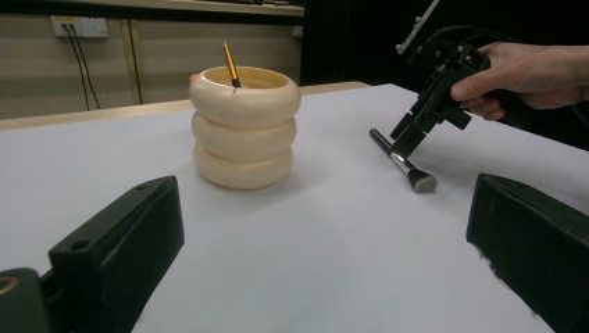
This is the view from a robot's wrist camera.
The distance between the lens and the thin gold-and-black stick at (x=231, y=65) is 30.0 cm.
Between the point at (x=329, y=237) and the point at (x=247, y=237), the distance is 6.8 cm.
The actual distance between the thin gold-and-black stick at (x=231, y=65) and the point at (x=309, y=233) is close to 18.1 cm.
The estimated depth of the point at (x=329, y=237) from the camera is 25.2 cm.
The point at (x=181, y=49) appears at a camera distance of 145.4 cm.
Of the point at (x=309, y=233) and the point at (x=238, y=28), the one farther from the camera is the point at (x=238, y=28).
